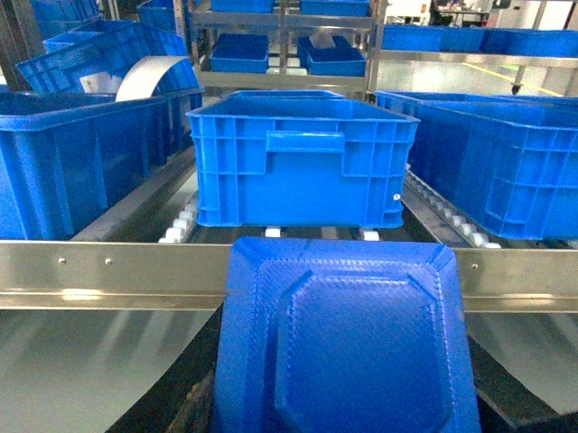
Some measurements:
Q1. Is the spot at (102, 174) less than 1000 mm from the camera? (yes/no)
A1. yes

Q2. At what distance from the camera does the spot at (237, 202) appear in millimetres? Roughly is fine.
A2. 511

Q3. dist the spot at (112, 134) to the spot at (35, 198) in millimetres? Roughly is fine.
A3. 187

Q4. I'm trying to tell which is farther from the camera, the spot at (476, 199) or the spot at (33, 197).
A4. spot at (476, 199)

